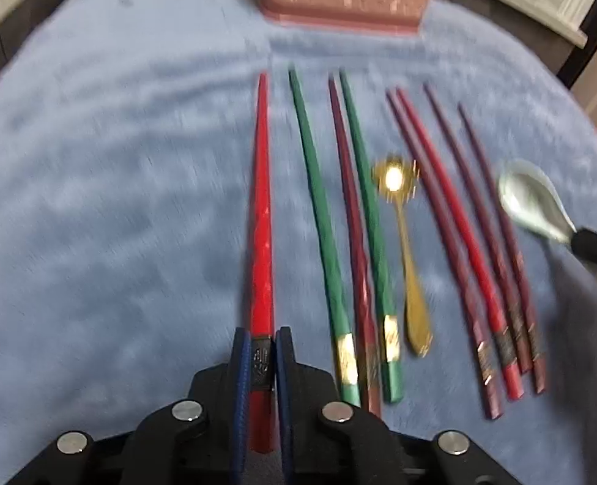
[request] 40 centimetres: is the spot at (75, 240) farther than that from the camera?
[reply] no
[request] Locate a red chopstick with one point.
[reply] (260, 209)
[request] Is there a gold spoon in this image?
[reply] yes
